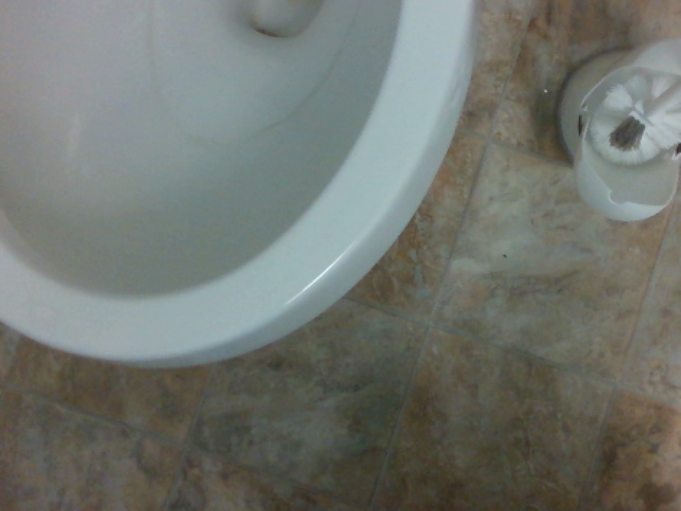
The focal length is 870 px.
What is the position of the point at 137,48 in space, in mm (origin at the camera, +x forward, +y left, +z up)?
(691, 160, 164)

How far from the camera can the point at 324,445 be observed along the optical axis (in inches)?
35.04

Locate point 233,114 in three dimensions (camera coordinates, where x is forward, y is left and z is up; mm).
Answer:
(695, 85, 113)

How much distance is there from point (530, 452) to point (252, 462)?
0.911 feet

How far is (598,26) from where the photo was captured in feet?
2.84

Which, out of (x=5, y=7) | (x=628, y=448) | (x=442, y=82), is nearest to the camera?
(x=442, y=82)

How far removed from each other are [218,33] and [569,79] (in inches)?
14.12

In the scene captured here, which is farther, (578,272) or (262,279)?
(578,272)

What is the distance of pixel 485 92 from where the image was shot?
34.39 inches

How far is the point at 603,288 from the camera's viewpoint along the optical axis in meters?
0.86

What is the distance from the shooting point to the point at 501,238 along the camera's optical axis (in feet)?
2.86

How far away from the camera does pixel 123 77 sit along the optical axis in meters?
0.68

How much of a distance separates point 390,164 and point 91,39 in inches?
11.21

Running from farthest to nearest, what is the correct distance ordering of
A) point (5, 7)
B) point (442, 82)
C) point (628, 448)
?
1. point (628, 448)
2. point (5, 7)
3. point (442, 82)

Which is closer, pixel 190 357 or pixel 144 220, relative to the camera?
pixel 190 357

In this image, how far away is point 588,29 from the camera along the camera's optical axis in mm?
865

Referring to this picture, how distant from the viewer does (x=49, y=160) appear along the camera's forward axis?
0.63 metres

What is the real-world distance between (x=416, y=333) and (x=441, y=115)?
400 mm

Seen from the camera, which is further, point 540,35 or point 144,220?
point 540,35

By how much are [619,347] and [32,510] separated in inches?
24.17

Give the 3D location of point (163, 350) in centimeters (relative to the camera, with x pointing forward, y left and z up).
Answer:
(52.7, 10.5, -5.6)

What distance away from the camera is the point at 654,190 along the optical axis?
72.9 cm

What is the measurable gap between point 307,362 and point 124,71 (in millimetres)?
352
